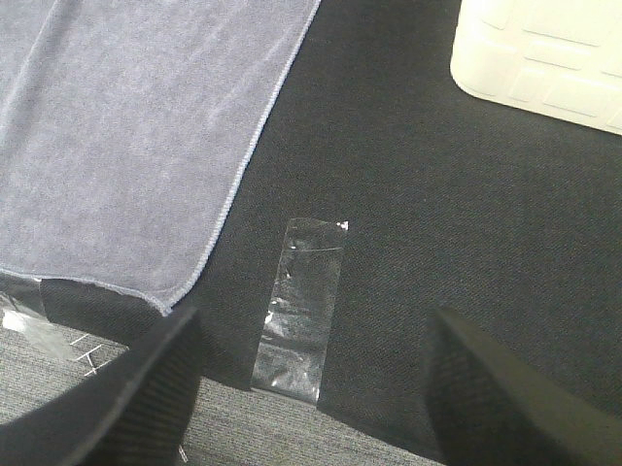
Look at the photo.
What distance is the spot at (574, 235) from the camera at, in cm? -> 35.2 centimetres from the camera.
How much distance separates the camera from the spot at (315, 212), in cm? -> Depth: 36.7 centimetres.
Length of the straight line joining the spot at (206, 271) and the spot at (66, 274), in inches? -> Roughly 3.9 inches in a straight line.
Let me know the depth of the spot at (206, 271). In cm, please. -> Looks like 35.0 centimetres.
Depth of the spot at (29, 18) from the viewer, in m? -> I'd estimate 0.457 metres.
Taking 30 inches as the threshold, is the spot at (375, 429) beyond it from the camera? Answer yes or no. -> no
